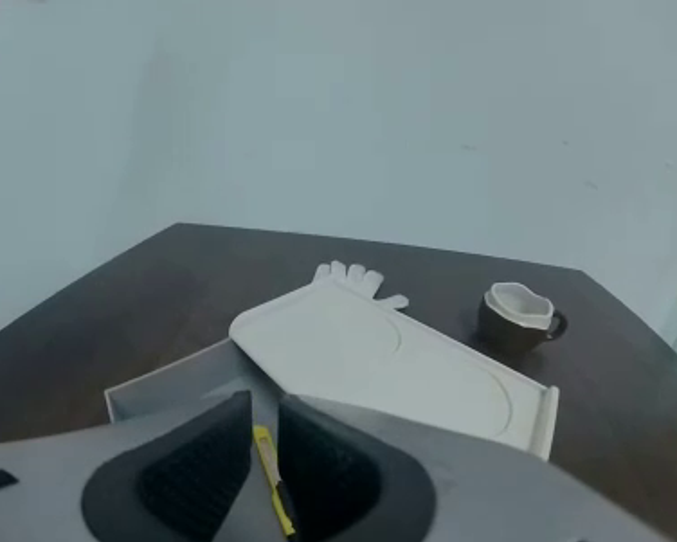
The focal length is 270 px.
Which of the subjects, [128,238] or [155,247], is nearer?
[155,247]

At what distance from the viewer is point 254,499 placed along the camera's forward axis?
0.170m

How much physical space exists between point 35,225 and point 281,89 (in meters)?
0.709

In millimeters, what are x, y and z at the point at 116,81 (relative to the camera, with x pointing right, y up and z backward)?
(-622, 573, -521)

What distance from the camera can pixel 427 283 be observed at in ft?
1.835

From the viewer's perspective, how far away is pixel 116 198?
583mm

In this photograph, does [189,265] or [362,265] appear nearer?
[189,265]

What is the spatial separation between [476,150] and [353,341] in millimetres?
626

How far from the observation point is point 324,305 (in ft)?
0.952

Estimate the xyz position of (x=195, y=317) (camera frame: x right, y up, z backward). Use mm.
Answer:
(-205, -72, -357)

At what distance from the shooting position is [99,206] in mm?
542

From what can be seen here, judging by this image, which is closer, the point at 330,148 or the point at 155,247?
the point at 155,247

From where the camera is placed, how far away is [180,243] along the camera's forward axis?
1.912 feet

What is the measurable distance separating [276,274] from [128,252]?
0.359 meters

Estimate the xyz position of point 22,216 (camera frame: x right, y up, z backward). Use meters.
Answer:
(-0.719, 0.122, -0.355)

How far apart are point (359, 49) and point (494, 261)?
0.622m

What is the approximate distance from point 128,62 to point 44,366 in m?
0.825

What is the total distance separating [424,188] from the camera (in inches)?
27.05

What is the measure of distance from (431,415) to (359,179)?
59.0cm

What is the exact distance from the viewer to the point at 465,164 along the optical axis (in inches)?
25.92

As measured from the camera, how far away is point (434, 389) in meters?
0.213
